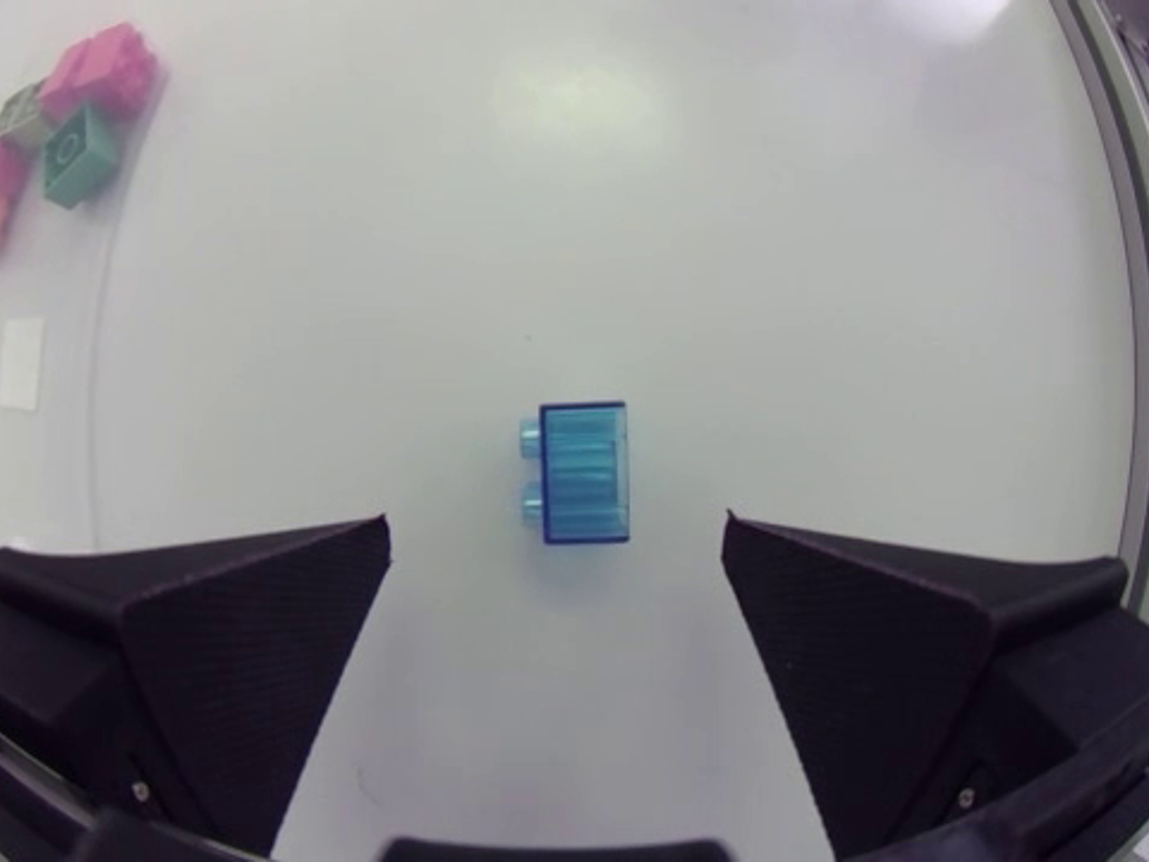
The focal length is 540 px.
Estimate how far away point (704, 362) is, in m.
0.151
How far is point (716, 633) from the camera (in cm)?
14.4
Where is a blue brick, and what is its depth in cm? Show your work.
Position in the image: (587, 470)
Opposite edges: (572, 406), (577, 542)
Span in the image = sqrt((577 - 572)^2 + (542 - 406)^2) = 136 px
Actual span ≈ 3.0 cm
Depth = focal length * actual span / span in the image = 540 * 3.0 / 136 = 11.9 cm
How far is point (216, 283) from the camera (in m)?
0.154
